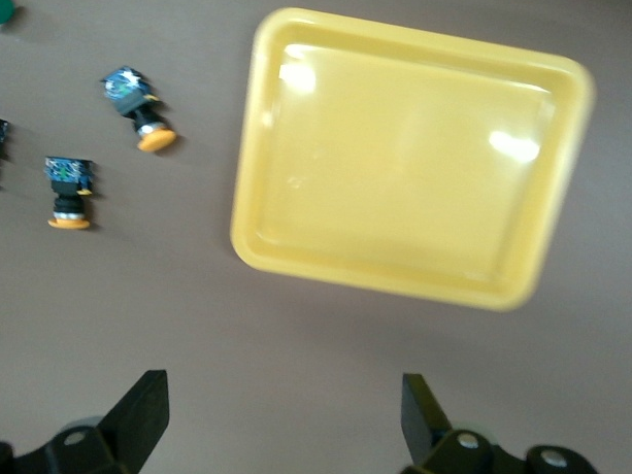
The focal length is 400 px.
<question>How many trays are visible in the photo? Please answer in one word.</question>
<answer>One</answer>
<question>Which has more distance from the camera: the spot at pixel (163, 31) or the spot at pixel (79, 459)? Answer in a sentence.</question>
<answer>The spot at pixel (163, 31) is deeper.</answer>
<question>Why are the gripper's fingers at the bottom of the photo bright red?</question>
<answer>The gripper's fingers are not bright red; they are black.</answer>
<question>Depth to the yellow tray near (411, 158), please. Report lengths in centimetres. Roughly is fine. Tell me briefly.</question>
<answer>Somewhere near 43 centimeters.</answer>
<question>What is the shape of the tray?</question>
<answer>The tray is rectangular with rounded corners.</answer>
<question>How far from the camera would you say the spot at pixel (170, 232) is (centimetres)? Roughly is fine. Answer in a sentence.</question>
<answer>The spot at pixel (170, 232) sits about 46 centimeters away.</answer>
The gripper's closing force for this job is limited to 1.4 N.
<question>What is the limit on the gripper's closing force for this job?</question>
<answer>The limit is 1.4 N.</answer>
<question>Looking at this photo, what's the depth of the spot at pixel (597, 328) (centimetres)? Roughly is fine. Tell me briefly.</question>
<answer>47 centimeters, roughly.</answer>
